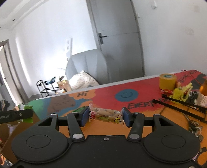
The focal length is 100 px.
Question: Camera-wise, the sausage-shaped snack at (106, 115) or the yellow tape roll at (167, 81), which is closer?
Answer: the sausage-shaped snack

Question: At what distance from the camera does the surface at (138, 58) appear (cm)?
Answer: 181 centimeters

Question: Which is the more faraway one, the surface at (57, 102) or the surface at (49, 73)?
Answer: the surface at (49, 73)

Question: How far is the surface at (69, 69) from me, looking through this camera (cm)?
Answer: 99 centimeters

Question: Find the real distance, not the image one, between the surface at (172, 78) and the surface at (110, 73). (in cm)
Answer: 169 centimeters

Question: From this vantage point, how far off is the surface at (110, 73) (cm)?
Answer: 199 centimeters

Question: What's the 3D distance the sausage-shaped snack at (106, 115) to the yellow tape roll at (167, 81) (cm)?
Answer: 32 centimeters

